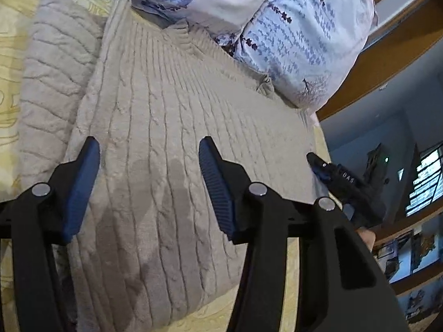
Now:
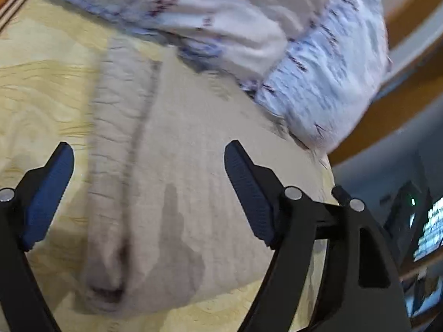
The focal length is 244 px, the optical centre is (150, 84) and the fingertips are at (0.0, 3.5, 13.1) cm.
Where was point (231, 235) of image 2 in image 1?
[216, 232]
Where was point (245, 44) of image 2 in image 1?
out of view
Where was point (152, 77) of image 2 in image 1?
[97, 37]
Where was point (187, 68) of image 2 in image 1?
[148, 23]
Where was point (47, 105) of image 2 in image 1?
out of view
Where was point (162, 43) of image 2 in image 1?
out of view
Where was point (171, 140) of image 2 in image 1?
[125, 118]
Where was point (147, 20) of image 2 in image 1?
out of view
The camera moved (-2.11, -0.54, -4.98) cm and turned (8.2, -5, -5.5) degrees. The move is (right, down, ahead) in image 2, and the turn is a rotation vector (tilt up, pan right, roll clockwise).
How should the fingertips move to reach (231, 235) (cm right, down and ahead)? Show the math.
Same point in image 1: (216, 232)
Lens distortion: too large to triangulate
Depth by eye ≈ 17.2 cm
Right of the camera ≈ 6.9 cm
Down from the camera ≈ 13.0 cm
Offset = (right, down, depth) - fingertips = (6.9, 13.0, 17.2) - (0.0, 3.5, 13.1) = (6.9, 9.5, 4.1) cm
Would the fingertips close on that exact spot? no
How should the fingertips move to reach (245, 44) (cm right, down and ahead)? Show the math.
Same point in image 1: out of view, so can't triangulate
Depth by eye ≈ 28.3 cm
Right of the camera ≈ 11.7 cm
Down from the camera ≈ -5.0 cm
Offset = (right, down, depth) - fingertips = (11.7, -5.0, 28.3) - (0.0, 3.5, 13.1) = (11.7, -8.5, 15.2) cm
Would the fingertips close on that exact spot? no
